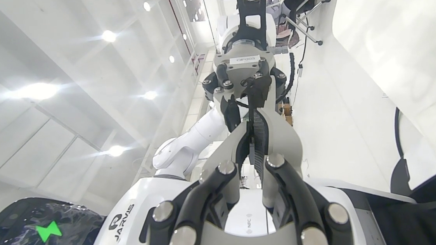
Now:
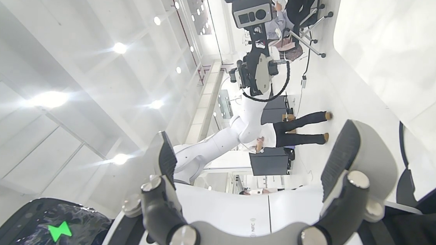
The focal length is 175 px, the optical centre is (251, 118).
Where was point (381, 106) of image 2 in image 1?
[377, 94]
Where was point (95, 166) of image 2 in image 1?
[91, 158]
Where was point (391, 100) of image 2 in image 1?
[394, 91]
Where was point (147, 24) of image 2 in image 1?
[137, 10]
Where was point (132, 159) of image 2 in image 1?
[129, 150]
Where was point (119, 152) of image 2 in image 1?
[115, 144]
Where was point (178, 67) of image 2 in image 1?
[171, 56]
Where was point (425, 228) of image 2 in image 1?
[419, 217]
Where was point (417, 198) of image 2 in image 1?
[412, 187]
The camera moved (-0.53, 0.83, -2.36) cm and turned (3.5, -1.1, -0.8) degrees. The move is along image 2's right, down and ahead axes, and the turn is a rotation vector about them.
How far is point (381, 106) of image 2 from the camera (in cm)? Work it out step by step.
In image 1: (377, 94)
Lens distortion: small
Corrected for the turn = (377, 94) rotated by (-3.5, 1.1, 0.8) degrees = (382, 106)
Shift in x = 382 - 381 = 1 px, too small to triangulate
Depth by eye ≈ 135.9 cm
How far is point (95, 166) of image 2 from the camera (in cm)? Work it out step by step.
In image 1: (91, 158)
Lens distortion: small
Corrected for the turn = (91, 158) rotated by (-3.5, 1.1, 0.8) degrees = (94, 166)
Shift in x = 94 - 95 = -1 px, too small to triangulate
Depth by eye ≈ 375.3 cm
